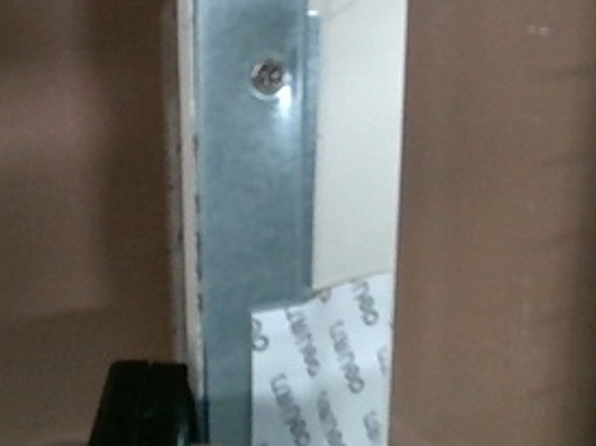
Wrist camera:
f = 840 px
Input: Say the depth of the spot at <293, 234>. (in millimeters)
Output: 131 millimeters.
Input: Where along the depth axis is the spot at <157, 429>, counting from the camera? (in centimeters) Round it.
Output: 13 centimeters.
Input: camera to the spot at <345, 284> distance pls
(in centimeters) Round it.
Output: 14 centimeters.
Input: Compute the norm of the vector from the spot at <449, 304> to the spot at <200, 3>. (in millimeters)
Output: 142 millimeters.
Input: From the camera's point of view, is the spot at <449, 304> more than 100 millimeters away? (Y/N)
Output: Y.
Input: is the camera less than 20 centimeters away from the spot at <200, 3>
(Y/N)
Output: Y.
